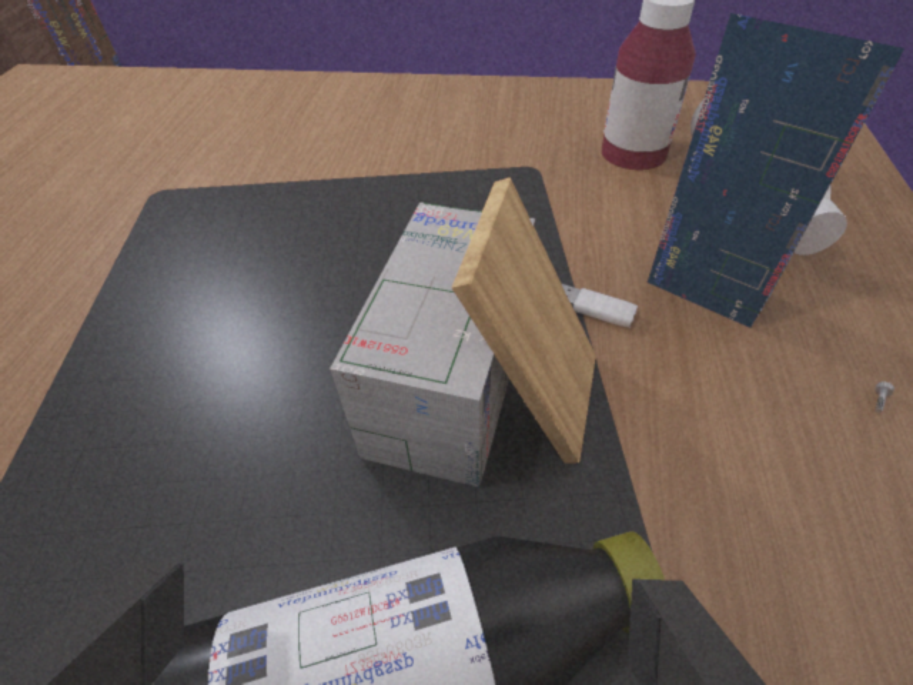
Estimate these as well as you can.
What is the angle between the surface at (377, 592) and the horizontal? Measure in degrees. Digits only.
30
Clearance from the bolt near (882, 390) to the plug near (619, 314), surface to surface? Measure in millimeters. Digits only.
117
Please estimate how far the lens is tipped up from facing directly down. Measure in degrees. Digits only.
41
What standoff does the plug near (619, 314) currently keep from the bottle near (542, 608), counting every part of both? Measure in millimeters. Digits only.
128
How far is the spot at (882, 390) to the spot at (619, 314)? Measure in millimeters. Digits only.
127
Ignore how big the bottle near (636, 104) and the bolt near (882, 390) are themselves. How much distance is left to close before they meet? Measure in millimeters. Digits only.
208
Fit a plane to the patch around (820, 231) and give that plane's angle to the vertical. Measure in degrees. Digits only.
0
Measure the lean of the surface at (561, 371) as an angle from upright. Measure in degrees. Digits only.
27
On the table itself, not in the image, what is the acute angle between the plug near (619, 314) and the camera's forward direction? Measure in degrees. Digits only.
61
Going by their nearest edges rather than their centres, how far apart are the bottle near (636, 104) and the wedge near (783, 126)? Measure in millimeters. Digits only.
93
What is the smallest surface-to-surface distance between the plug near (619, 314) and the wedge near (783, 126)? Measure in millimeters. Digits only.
27
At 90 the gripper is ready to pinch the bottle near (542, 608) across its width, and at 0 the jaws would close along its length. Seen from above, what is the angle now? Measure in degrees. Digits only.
17
